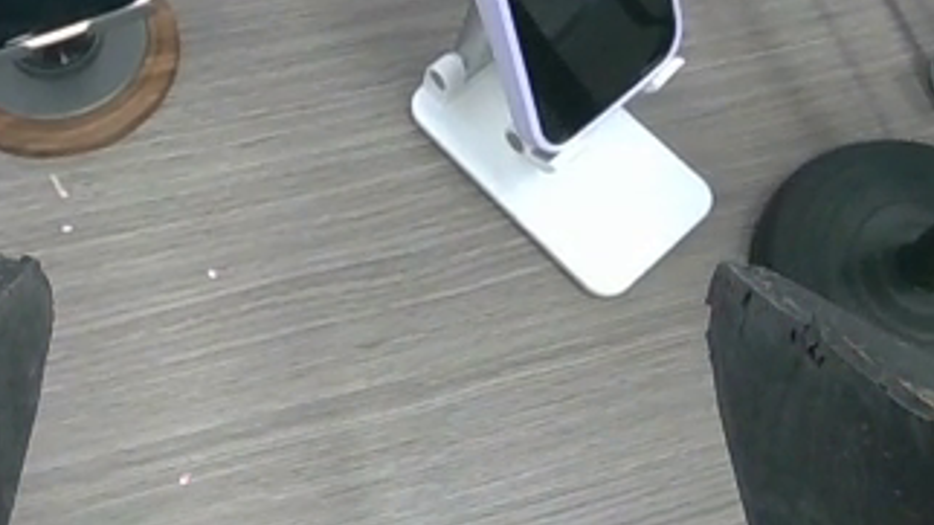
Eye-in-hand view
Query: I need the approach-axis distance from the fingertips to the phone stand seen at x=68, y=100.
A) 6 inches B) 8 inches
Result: B)
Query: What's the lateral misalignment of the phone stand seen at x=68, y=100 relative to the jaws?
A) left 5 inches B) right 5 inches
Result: A)
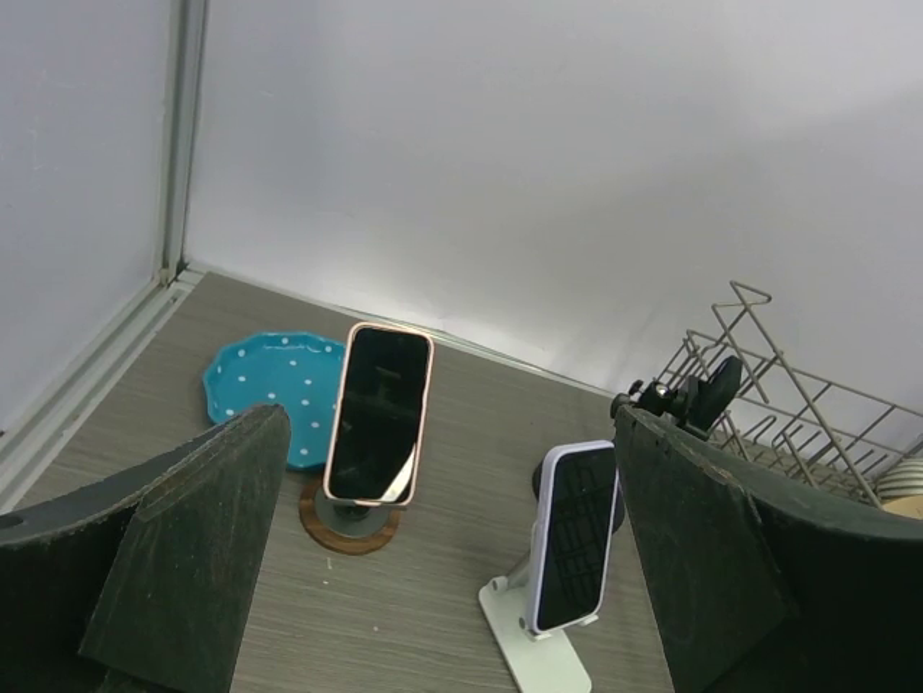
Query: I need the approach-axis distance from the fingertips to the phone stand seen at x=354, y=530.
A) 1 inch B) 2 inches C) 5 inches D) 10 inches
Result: C)
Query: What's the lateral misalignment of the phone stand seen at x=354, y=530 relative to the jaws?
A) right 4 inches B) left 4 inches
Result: B)
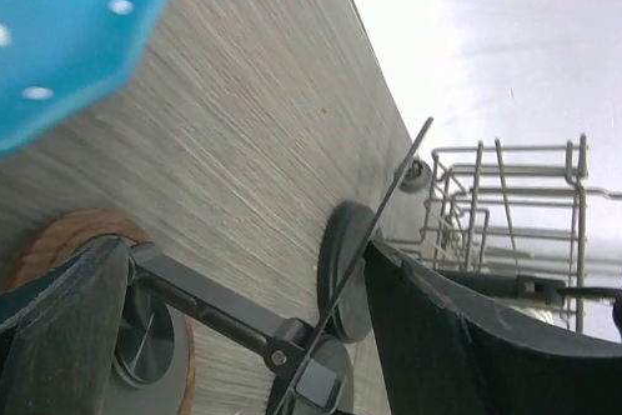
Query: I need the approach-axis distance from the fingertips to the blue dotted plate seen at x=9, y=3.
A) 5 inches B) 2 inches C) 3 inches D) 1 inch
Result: B)
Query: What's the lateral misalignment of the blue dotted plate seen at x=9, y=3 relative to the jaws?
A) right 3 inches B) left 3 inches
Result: B)
